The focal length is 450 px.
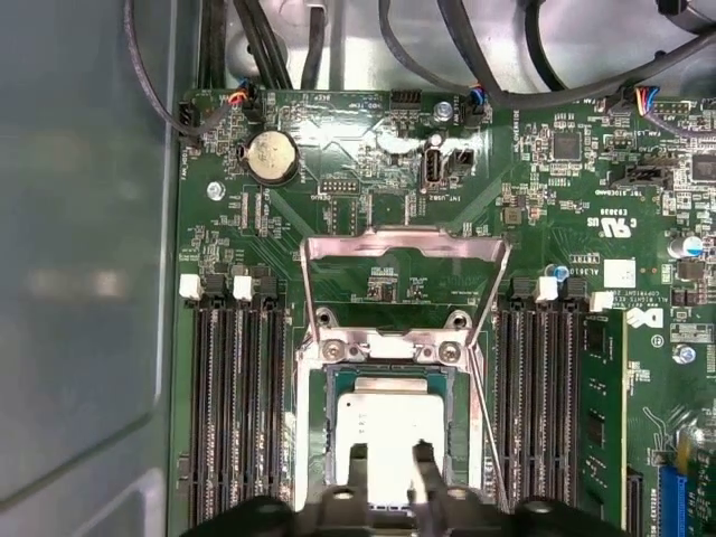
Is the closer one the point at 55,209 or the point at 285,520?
the point at 285,520

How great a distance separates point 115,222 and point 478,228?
0.136 metres

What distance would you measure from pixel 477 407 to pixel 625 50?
173 mm

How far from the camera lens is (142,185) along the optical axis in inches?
6.43

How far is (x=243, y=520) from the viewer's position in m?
0.092

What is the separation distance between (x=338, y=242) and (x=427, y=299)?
67mm

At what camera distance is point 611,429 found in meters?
0.154

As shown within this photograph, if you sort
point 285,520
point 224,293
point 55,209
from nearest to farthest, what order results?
point 285,520 → point 55,209 → point 224,293

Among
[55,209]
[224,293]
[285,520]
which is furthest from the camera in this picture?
[224,293]

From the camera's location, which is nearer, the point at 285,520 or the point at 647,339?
the point at 285,520

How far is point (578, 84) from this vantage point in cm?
19.9

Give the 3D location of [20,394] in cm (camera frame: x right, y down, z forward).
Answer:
(-8.1, 2.9, 10.6)

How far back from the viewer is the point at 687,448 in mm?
169

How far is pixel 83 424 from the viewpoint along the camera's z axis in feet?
0.427

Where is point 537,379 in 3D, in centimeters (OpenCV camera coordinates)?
(7.3, 4.2, 17.8)

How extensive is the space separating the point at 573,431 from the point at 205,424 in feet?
0.486

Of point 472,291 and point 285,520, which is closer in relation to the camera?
point 285,520

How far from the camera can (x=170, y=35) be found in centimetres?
17.8

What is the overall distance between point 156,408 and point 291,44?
171 mm

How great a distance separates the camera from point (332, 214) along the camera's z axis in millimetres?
185

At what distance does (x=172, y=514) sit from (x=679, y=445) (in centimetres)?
20.6

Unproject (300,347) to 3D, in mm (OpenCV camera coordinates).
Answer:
(-23, 29, 180)

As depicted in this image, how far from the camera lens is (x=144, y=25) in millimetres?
160
